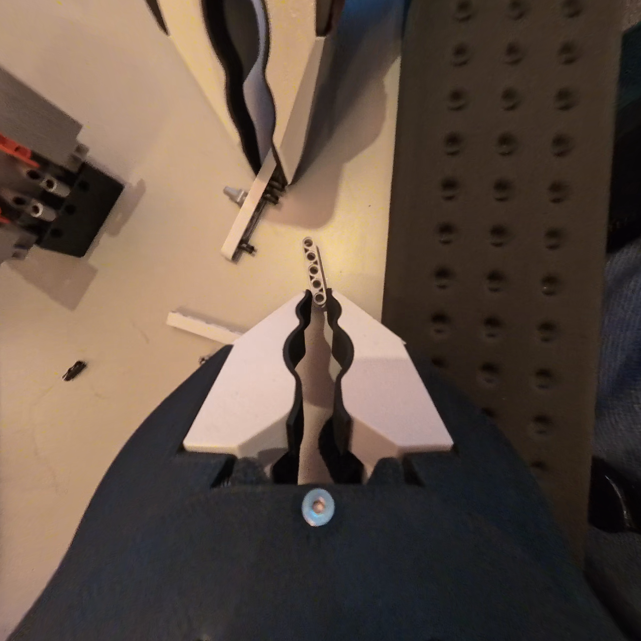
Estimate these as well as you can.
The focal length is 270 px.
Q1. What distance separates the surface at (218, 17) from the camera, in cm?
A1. approximately 11.2 cm

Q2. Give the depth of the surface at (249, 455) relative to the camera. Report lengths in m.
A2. approximately 0.064 m

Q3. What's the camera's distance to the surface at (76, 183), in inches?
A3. approximately 6.1 in

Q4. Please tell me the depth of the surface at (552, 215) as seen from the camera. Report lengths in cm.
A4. approximately 12.4 cm

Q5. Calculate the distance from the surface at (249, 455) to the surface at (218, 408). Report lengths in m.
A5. approximately 0.016 m

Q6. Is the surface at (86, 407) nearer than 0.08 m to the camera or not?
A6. no

